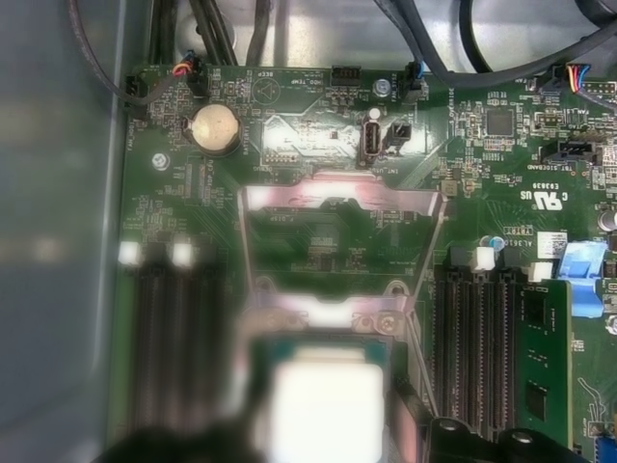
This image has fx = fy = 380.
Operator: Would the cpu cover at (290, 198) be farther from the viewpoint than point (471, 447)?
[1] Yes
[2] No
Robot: 1
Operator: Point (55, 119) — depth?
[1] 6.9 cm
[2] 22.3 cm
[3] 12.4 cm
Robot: 3
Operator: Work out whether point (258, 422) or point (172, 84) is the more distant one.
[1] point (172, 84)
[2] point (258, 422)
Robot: 1
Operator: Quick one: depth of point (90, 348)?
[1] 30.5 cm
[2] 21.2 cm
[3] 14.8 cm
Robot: 3
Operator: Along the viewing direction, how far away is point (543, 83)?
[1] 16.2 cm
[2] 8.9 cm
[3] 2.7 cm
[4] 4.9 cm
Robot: 1
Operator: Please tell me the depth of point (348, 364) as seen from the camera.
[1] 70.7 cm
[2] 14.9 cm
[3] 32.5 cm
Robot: 2
